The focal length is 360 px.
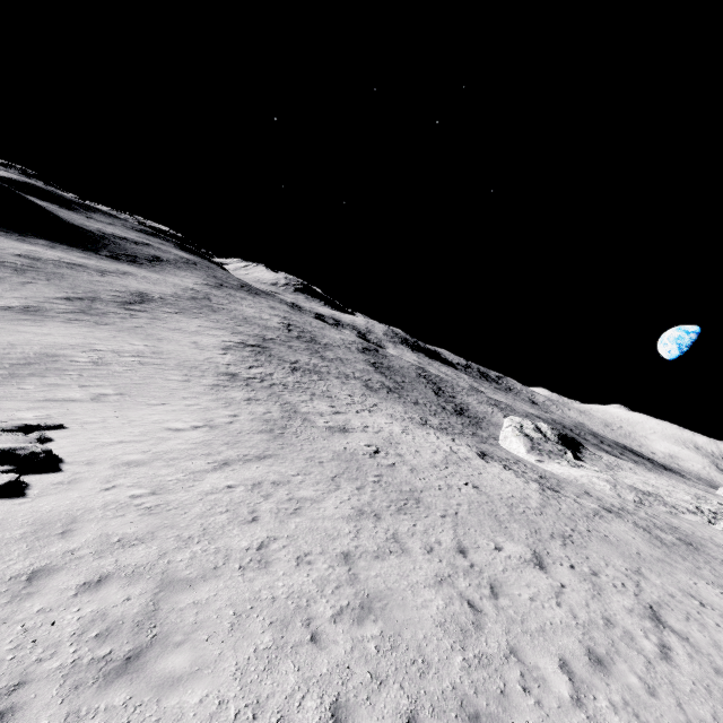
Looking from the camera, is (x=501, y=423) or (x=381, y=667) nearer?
(x=381, y=667)

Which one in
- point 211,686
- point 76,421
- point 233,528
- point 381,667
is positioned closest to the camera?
point 211,686

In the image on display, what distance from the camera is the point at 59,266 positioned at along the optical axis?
57156 millimetres

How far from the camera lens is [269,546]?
8.91 m

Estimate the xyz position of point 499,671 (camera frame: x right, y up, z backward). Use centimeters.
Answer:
(259, -581, -677)

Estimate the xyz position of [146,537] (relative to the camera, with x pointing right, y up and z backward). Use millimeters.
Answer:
(-4911, -4009, -8250)

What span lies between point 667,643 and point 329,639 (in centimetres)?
904

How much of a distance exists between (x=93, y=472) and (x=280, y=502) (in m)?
5.65

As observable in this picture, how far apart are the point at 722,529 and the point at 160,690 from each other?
44.3 metres

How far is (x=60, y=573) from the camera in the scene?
673 cm

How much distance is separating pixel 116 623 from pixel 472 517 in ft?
39.9

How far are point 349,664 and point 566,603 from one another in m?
6.97

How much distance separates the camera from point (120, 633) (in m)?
5.76

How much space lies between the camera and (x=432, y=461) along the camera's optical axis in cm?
2261

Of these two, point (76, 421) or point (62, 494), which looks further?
point (76, 421)

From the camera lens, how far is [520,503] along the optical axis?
18.7 metres

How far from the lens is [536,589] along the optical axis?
10117 millimetres

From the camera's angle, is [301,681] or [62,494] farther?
[62,494]

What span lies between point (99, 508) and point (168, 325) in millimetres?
42502

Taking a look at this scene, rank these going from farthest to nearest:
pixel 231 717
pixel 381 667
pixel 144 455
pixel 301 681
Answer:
pixel 144 455 > pixel 381 667 > pixel 301 681 > pixel 231 717

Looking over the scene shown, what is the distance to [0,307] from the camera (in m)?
33.5

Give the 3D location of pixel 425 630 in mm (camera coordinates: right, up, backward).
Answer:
(1293, -5459, -7324)

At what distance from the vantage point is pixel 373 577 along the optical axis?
864 cm
